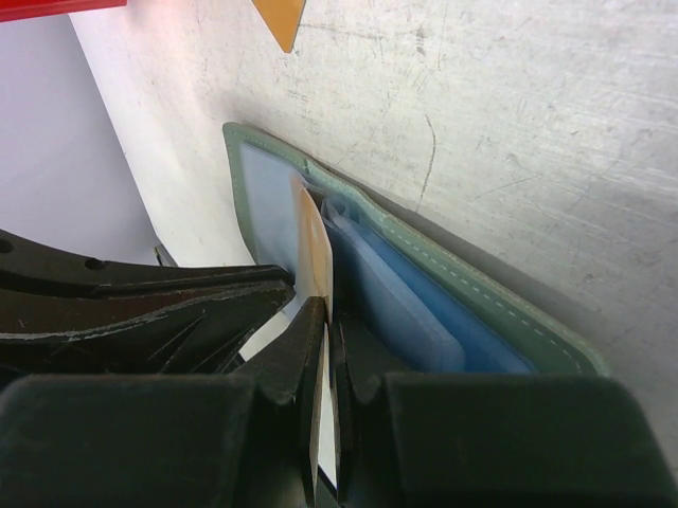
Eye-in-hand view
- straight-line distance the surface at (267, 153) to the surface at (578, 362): 12.5 centimetres
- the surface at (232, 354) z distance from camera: 19.1 centimetres
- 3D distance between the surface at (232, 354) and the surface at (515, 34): 16.8 centimetres
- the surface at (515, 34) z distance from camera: 6.7 centimetres
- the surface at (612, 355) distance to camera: 7.5 centimetres
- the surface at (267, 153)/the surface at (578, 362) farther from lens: The surface at (267, 153)
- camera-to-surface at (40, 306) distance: 14.7 centimetres
